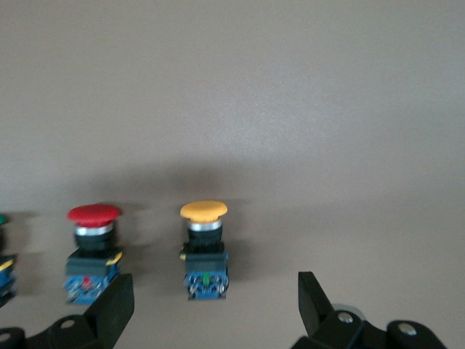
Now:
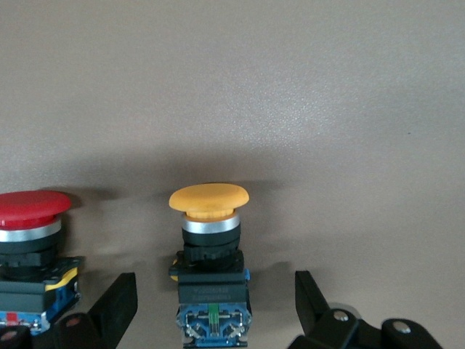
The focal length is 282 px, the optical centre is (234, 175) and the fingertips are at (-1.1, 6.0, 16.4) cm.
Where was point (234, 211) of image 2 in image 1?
[218, 218]
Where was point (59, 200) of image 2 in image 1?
[113, 210]
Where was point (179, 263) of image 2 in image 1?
[185, 249]
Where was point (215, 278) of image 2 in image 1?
[207, 256]
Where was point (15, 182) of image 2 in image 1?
[82, 195]
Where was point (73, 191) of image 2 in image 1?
[118, 204]
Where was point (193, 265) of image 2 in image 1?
[194, 249]
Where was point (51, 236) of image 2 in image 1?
[108, 233]
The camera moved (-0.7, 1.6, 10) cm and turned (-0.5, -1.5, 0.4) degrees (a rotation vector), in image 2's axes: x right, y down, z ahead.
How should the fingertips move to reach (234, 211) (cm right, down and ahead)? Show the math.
In image 1: (218, 218)
Lens distortion: small
Corrected for the turn = (218, 218) rotated by (0.5, 1.5, -0.4) degrees = (226, 216)
Parallax in x = 226 - 234 = -8 px, too small to triangulate
Depth ≈ 14.7 cm
Right of the camera = (x - centre x) · depth / focal length = (234 - 234) · 14.7 / 282 = 0.0 cm
Down from the camera = (y - centre y) · depth / focal length = (211 - 175) · 14.7 / 282 = 1.9 cm
Offset = (right, down, depth) - fingertips = (0.0, 1.9, 14.7) - (-1.1, 6.0, 16.4) = (1.1, -4.1, -1.7) cm
Is that point where the fingertips would close? no
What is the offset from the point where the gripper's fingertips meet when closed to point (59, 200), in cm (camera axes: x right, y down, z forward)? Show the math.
In image 1: (113, 210)
Lens distortion: small
Corrected for the turn = (113, 210) rotated by (0.5, 1.5, -0.4) degrees = (122, 208)
Parallax in x = 122 - 59 = 63 px
Pixels from centre = 122 - 234 = -112 px
Depth = (focal length · move right - pixels from centre · move ahead) / parallax = (282 · (-0.7) - (-112) · 10) / 63 = (-197.4 - (-1120)) / 63 = 922.6 / 63 = 14.6 cm
Right of the camera = (x - centre x) · depth / focal length = (59 - 234) · 14.6 / 282 = -9.1 cm
Down from the camera = (y - centre y) · depth / focal length = (200 - 175) · 14.6 / 282 = 1.3 cm
Offset = (right, down, depth) - fingertips = (-9.1, 1.3, 14.6) - (-1.1, 6.0, 16.4) = (-8.0, -4.7, -1.8) cm
Is that point where the fingertips would close? no
